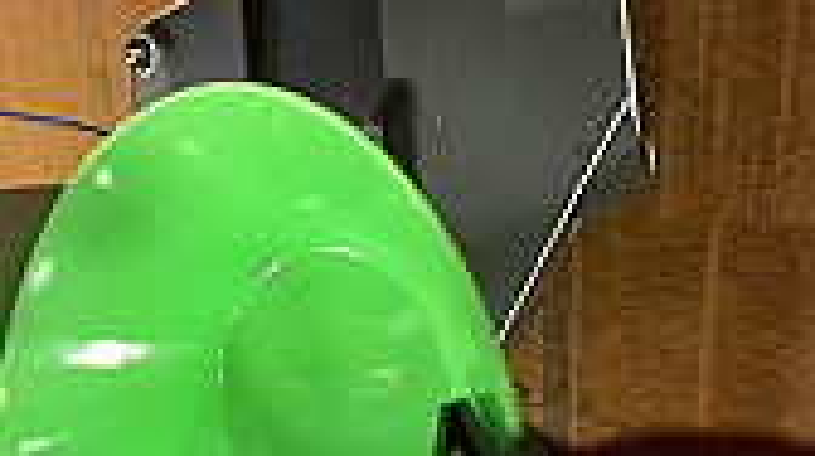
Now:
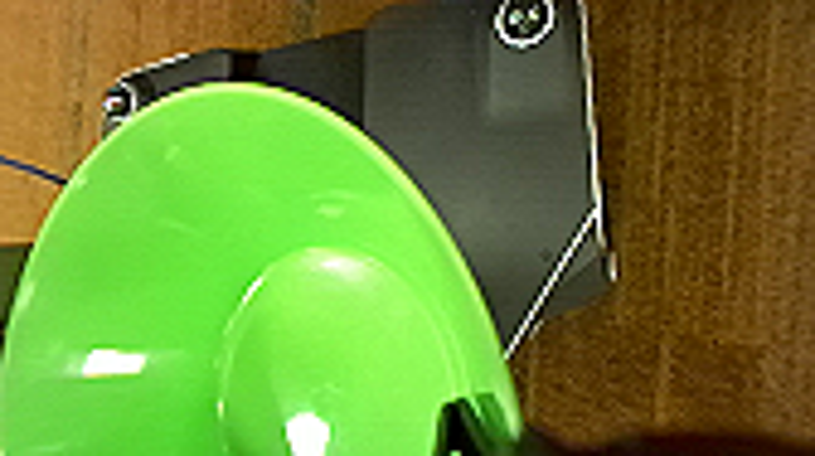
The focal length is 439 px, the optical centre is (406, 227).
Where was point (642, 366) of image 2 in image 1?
[689, 255]
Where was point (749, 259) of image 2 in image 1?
[807, 133]
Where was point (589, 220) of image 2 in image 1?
[623, 108]
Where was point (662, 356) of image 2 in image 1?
[711, 244]
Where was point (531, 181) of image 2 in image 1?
[560, 75]
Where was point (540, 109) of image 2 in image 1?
out of view
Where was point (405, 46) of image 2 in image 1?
out of view
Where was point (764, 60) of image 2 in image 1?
out of view
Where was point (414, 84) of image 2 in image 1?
out of view
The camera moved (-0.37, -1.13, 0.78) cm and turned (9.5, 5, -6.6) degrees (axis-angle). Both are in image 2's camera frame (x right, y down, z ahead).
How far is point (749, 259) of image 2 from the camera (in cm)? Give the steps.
Same point in image 1: (807, 133)
Lens distortion: small
Without the rotation = (807, 133) rotated by (-9.5, -5, 6.6) degrees = (741, 251)
Shift in x = 741 − 749 = -8 px, too small to triangulate
Depth by eye ≈ 59.2 cm
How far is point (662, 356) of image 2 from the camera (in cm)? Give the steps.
Same point in image 1: (711, 244)
Lens distortion: small
Without the rotation = (711, 244) rotated by (-9.5, -5, 6.6) degrees = (656, 347)
Shift in y = 347 − 356 = -9 px, too small to triangulate
Depth by eye ≈ 62.3 cm
